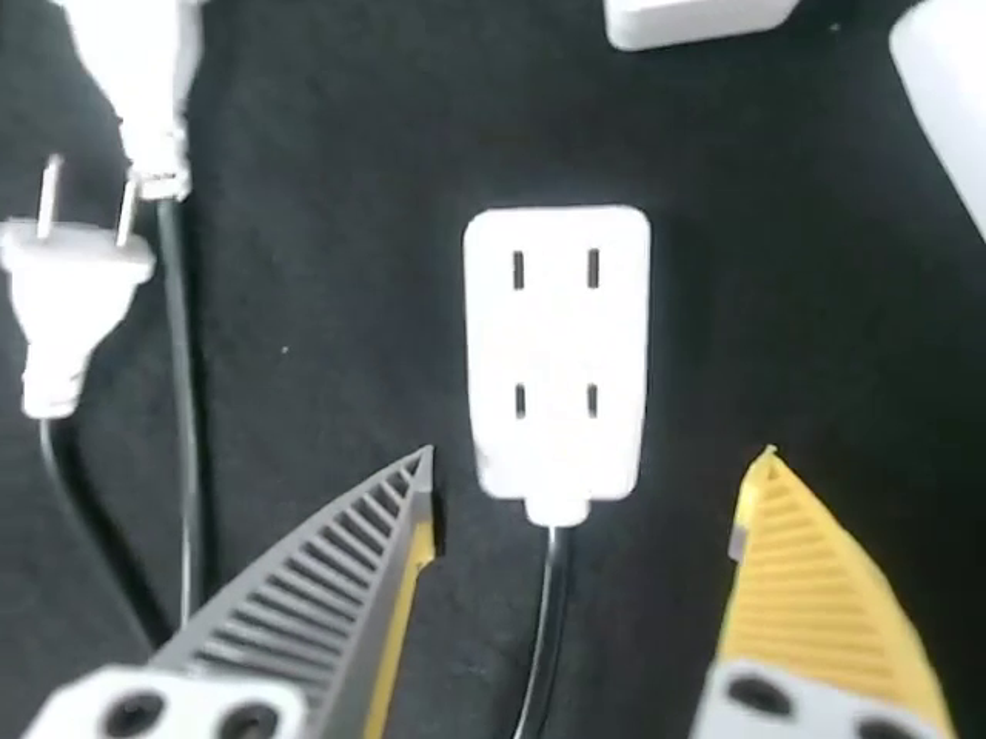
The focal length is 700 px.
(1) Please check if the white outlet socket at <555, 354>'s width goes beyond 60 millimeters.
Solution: no
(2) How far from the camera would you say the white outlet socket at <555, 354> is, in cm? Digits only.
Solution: 11.6
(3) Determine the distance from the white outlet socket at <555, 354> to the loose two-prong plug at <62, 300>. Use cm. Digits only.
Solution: 9.2
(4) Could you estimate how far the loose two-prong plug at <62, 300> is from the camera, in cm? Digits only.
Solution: 13.1
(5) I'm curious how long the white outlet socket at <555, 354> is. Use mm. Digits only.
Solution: 56
